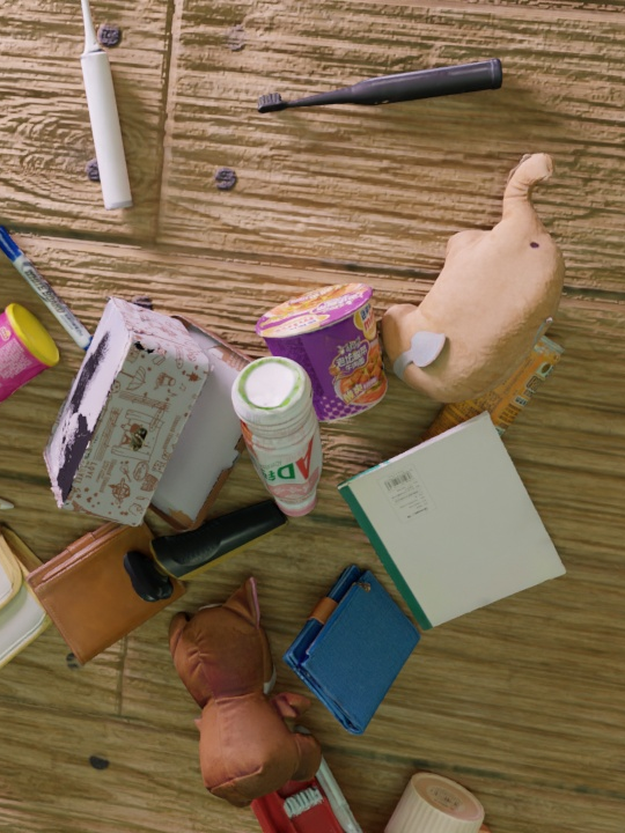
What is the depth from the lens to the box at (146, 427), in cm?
98.9
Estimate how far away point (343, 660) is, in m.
1.000
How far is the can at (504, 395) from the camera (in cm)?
97.5
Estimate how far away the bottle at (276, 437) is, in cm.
96.0
